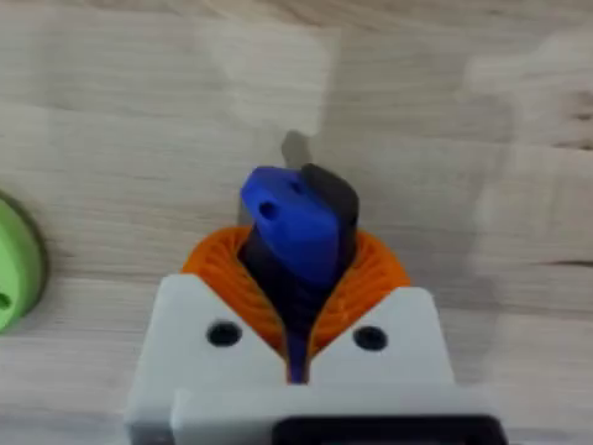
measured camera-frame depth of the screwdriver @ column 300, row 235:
17 cm
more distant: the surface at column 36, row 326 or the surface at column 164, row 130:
the surface at column 36, row 326
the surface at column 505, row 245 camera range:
24 cm
